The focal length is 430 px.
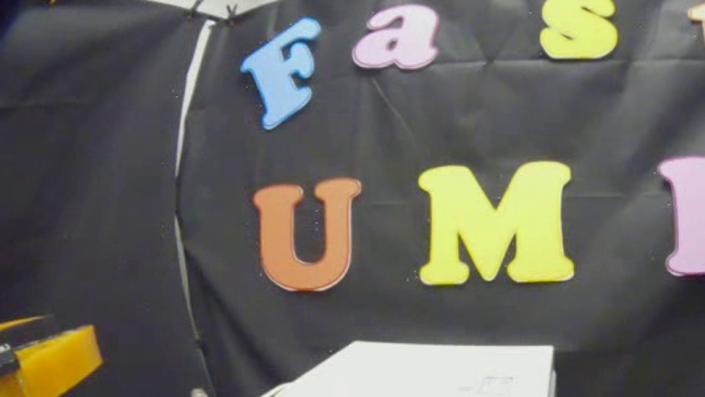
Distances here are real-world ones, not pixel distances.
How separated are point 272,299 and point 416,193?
491 mm

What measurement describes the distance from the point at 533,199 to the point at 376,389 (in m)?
0.596

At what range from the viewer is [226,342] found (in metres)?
1.170

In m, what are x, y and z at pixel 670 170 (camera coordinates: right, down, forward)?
(0.673, -0.103, 0.733)

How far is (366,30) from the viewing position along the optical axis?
1127 mm

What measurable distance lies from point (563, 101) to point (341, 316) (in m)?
0.799

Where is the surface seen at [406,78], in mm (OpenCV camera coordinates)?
(111, -351, 1057)

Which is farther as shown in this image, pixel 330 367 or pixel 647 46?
pixel 647 46

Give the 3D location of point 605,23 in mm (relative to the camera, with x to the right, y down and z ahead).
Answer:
(560, -549, 858)

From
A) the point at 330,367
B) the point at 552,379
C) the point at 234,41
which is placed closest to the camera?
the point at 552,379

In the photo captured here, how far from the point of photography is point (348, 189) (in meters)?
1.073

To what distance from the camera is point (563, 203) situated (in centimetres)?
85.7

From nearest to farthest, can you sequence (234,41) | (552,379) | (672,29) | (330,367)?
(552,379)
(330,367)
(672,29)
(234,41)

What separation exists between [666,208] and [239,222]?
41.94 inches

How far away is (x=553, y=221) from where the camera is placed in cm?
86.1

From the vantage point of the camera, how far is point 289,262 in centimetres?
109.9

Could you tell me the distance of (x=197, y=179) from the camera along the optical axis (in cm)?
107.4

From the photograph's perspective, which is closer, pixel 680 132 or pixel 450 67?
pixel 680 132

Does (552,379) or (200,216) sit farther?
(200,216)

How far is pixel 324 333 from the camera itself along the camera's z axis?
3.433 ft

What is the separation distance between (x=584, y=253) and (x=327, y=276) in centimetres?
62.7

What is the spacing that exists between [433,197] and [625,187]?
1.470 ft

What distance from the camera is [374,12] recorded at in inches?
44.43
